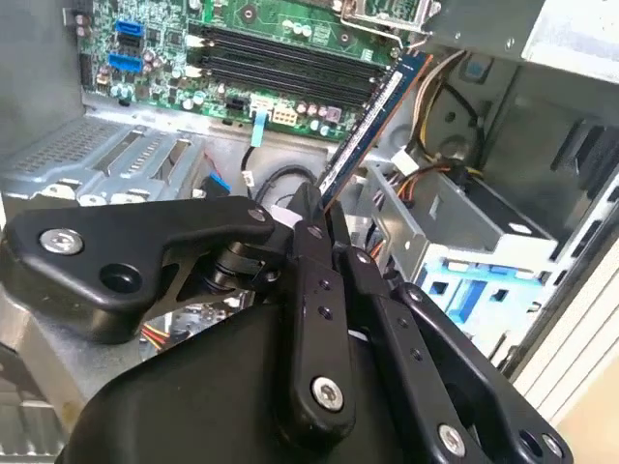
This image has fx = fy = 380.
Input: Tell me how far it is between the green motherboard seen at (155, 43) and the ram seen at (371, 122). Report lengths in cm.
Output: 22.6 cm
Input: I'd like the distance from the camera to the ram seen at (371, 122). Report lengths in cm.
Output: 14.2 cm
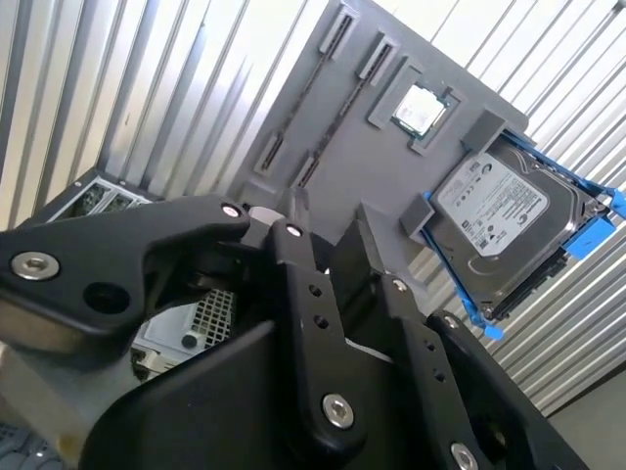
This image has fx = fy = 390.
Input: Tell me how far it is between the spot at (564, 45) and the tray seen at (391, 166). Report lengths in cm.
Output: 17.2 cm
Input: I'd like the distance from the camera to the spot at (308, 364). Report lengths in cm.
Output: 6.8 cm
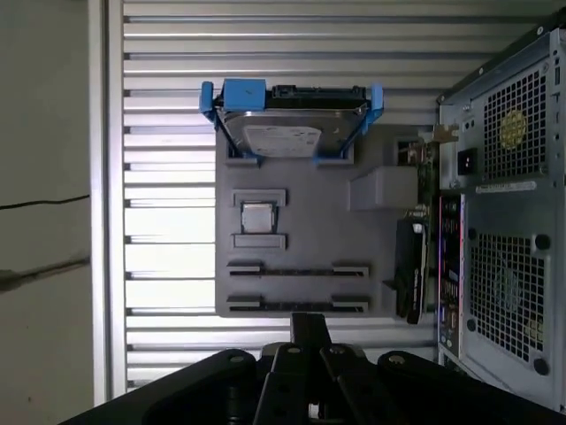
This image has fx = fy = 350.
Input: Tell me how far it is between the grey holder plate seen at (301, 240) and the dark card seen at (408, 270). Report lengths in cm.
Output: 11.3 cm
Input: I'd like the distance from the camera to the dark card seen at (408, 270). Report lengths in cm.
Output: 31.1 cm
